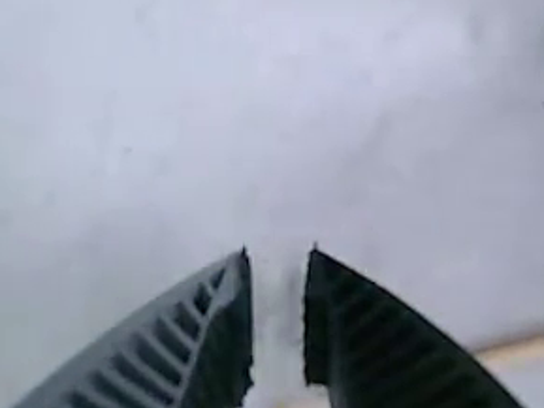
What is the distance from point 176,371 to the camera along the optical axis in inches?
4.21

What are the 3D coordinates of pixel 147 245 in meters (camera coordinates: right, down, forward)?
(-0.031, 0.010, 0.218)

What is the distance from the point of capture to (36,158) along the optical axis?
232 millimetres

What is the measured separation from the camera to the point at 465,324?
0.198 meters

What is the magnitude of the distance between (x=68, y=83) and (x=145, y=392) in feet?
0.506

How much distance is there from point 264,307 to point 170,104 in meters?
0.064

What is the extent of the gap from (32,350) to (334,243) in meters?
0.077

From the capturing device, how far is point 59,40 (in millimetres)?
247

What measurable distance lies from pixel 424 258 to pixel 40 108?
0.114 metres

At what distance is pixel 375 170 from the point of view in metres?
0.216

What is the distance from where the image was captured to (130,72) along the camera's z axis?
0.784 ft

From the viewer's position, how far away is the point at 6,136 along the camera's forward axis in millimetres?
237

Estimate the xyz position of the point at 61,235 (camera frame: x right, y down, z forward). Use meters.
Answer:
(-0.054, 0.008, 0.223)

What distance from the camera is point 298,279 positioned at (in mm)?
208

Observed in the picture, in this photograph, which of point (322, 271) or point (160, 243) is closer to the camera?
point (322, 271)

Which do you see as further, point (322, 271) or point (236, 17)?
point (236, 17)

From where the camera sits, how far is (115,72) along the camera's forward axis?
240 millimetres

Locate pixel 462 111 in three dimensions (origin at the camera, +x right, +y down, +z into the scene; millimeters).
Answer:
(49, -24, 218)

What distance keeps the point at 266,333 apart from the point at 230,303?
0.084 m

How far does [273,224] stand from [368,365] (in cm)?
10.7
